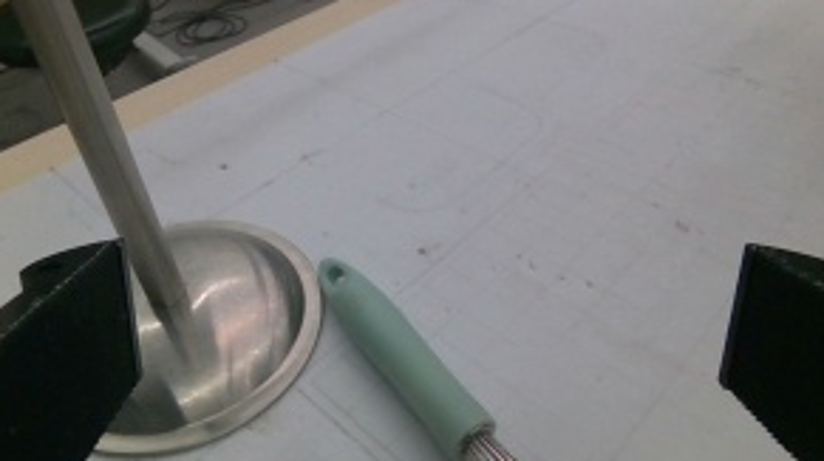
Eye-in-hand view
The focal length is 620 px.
| width of the mint-green handle | 2.3 centimeters |
| the mint-green handle z distance from camera | 23.9 centimeters |
